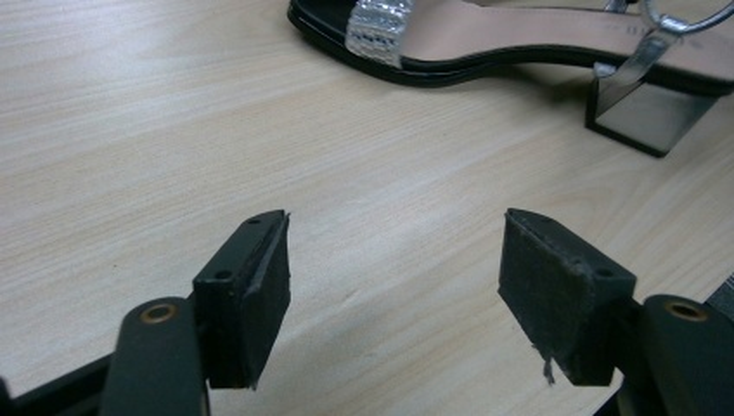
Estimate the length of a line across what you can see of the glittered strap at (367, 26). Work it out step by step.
Real size ≈ 3.1 cm
Endpoints: (348, 23), (402, 33)
Apparent size = √((402 − 348)² + (33 − 23)²) = 55 px
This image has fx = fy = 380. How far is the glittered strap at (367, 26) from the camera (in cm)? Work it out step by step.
Depth = focal length × real size / apparent size = 380 × 3.1 / 55 = 21.4 cm
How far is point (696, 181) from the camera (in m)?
0.228
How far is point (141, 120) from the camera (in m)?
0.173
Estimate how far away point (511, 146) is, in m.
0.213
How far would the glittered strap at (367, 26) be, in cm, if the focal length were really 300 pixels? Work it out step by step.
Depth = focal length × real size / apparent size = 300 × 3.1 / 55 = 16.9 cm
